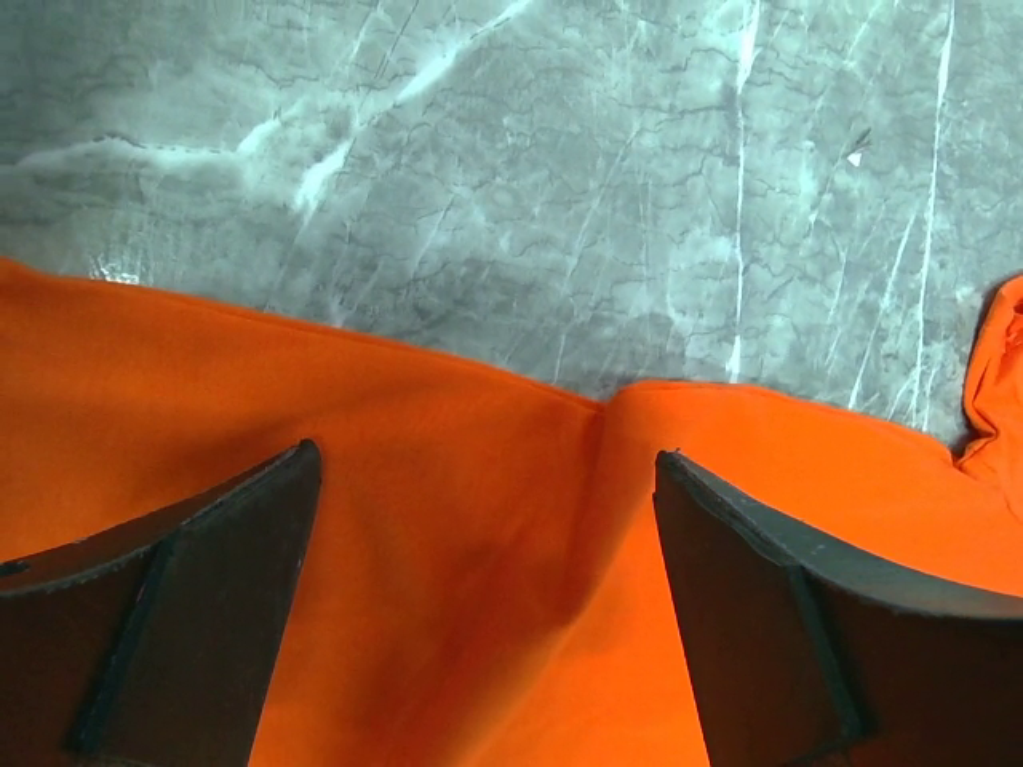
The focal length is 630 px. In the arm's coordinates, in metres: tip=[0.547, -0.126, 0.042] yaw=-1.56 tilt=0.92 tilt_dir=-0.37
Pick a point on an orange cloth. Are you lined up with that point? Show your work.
Orange cloth: pixel (485, 619)
Going straight down, the gripper lands at: (462, 453)
Offset right in the picture ≈ 0.007 m
Offset up in the picture ≈ -0.044 m
Picture right, in the arm's axes = (cos(yaw), sin(yaw)) = (cos(-1.56), sin(-1.56)) = (0.011, -1.000)
Picture up, in the arm's axes = (-sin(yaw), cos(yaw)) = (1.000, 0.011)
Move = offset right * picture right + offset up * picture up = 0.007 * (0.011, -1.000) + (-0.044) * (1.000, 0.011) = (-0.044, -0.007) m
New position = tip + move = (0.547, -0.126) + (-0.044, -0.007) = (0.503, -0.133) m
Length of the move = sqrt((-0.044)^2 + (-0.007)^2) = 0.045 m
Lined up (within 0.02 m)? 0.045 >= 0.02, so no
